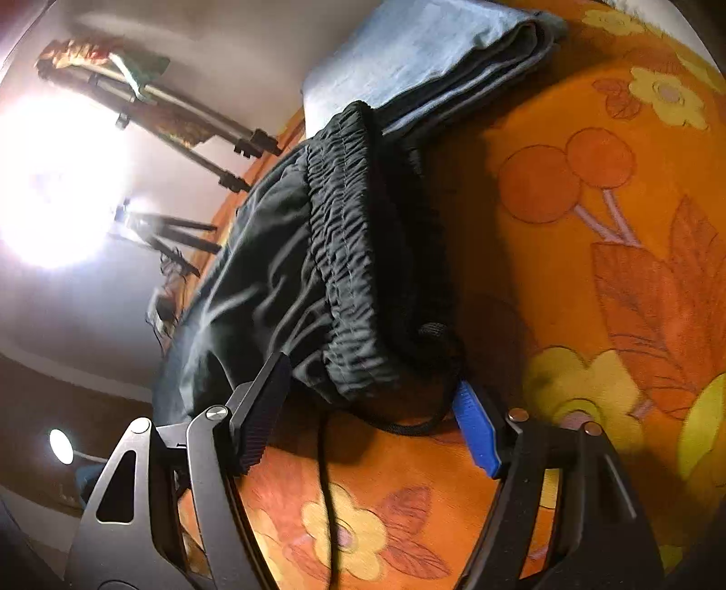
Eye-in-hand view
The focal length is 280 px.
which one closer to camera, pixel column 522, row 479 or pixel column 371, row 505? Pixel column 522, row 479, I think.
Could you figure out which of the waistband at column 349, row 254 and pixel column 138, row 333 is farther away? Pixel column 138, row 333 sits farther back.
I'd like to know the distance between the waistband at column 349, row 254 and pixel column 371, row 505. Roughly is fine. About 0.13 metres, straight-line.
Pixel column 491, row 370: more than 0.2 metres from the lens or not? no
Which of pixel column 281, row 504 or pixel column 487, row 232 is the shorter distance from the camera? The closer one is pixel column 487, row 232.
i need the depth for pixel column 404, row 95
Roughly is fine. That's 0.14 metres.
Determine the distance from pixel column 281, row 504 to pixel column 404, row 95. Roughly is fine. I'd say 0.29 metres.
